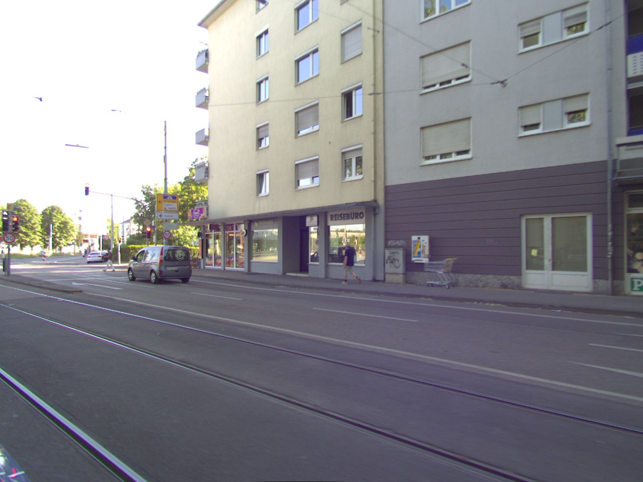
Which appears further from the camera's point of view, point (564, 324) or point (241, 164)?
point (241, 164)

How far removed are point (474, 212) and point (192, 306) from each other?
10138mm

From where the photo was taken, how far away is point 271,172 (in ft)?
74.6

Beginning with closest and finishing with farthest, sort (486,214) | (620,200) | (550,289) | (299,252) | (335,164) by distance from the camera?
(620,200) < (550,289) < (486,214) < (335,164) < (299,252)

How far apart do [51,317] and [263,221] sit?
45.7 ft

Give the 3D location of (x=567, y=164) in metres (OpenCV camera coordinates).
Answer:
(7.63, -2.32, 12.87)

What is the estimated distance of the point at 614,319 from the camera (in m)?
10.2

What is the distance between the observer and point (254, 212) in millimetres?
23815

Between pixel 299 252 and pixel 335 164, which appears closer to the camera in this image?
pixel 335 164

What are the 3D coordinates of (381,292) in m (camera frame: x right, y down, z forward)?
(2.29, 1.91, 15.55)

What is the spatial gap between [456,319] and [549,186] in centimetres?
600

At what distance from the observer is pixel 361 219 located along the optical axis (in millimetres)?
17820

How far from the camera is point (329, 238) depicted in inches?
767

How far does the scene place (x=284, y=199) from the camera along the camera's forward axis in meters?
21.8

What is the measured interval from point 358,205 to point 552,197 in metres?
7.39

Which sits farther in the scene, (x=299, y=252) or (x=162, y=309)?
(x=299, y=252)

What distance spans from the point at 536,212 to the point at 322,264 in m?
12.5

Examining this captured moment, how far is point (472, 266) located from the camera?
14590 millimetres

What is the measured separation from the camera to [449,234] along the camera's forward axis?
15121 mm

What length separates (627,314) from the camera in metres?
10.1

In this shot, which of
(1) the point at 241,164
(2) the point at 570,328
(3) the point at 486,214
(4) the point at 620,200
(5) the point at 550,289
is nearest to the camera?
(2) the point at 570,328

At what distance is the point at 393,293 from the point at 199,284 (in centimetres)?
1122

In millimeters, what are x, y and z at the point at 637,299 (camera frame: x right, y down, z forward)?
(8969, 1621, 11854)
